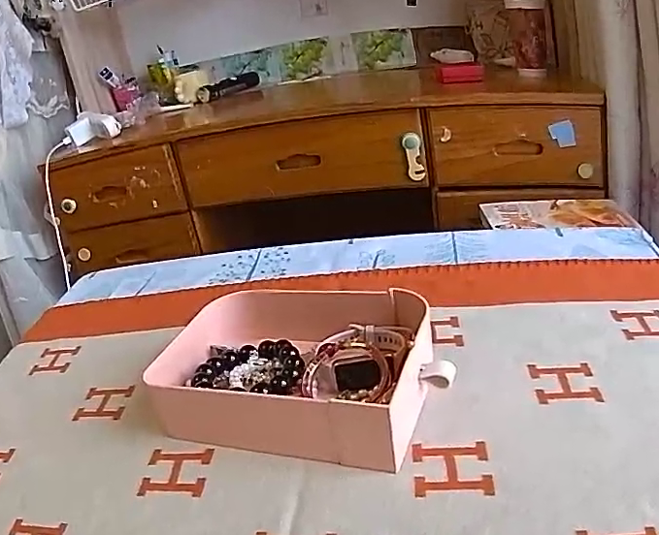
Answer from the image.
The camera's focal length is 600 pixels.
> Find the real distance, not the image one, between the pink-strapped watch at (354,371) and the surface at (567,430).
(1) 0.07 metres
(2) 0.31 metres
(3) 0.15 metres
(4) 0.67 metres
3
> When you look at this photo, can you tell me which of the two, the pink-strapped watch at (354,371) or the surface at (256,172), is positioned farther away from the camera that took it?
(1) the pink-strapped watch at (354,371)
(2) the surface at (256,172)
2
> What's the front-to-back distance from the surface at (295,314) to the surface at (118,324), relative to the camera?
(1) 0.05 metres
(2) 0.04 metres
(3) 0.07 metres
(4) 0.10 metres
4
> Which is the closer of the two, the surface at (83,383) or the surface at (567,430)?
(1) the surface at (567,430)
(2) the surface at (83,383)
1
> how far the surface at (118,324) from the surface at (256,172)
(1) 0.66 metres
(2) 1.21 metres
1
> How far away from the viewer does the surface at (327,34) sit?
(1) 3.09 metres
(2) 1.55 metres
2
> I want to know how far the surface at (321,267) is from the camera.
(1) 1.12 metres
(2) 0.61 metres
2
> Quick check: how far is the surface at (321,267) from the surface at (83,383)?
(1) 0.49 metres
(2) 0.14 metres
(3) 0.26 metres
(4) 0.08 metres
3
